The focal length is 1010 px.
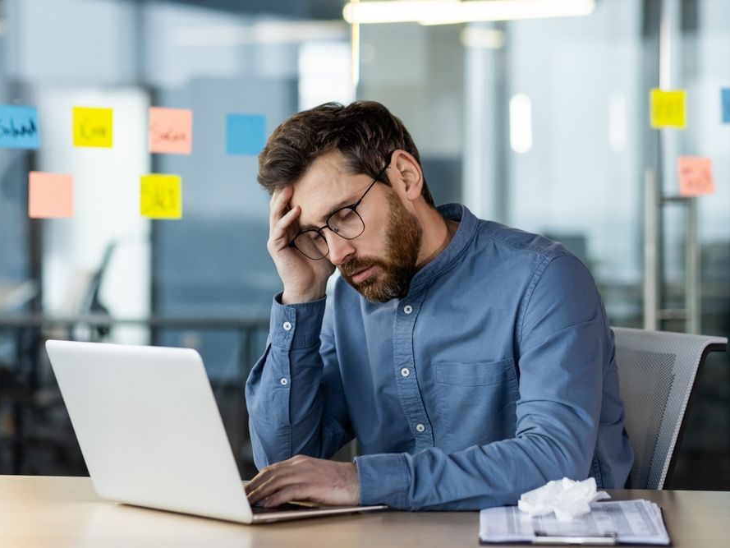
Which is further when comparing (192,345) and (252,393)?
(192,345)

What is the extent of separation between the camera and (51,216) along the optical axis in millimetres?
3498

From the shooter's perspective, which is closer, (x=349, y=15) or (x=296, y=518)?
(x=296, y=518)

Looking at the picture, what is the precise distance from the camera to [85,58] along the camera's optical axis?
3.48 metres

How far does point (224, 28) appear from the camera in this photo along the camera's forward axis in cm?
347

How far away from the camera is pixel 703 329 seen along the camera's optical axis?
11.4 ft

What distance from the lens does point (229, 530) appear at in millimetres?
1193

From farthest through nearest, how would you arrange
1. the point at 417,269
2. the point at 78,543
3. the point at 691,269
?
1. the point at 691,269
2. the point at 417,269
3. the point at 78,543

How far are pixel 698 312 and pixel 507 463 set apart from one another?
234 centimetres

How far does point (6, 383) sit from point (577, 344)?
2679mm

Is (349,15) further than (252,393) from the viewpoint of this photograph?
Yes

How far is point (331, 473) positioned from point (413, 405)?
16.0 inches

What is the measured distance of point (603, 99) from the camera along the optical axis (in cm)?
342

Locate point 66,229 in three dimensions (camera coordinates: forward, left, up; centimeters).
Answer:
(351, 104, 15)

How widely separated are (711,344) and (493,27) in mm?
2034

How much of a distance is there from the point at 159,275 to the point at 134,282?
94mm

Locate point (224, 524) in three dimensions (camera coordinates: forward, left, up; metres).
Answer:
(1.22, 0.17, -0.30)

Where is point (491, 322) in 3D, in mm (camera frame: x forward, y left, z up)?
(1612, -203, -78)

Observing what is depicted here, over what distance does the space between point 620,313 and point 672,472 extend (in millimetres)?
1886

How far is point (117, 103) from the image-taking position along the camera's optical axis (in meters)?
3.45

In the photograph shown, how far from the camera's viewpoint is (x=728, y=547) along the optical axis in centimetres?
110

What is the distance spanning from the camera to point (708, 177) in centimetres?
341

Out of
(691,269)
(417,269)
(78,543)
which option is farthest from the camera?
(691,269)
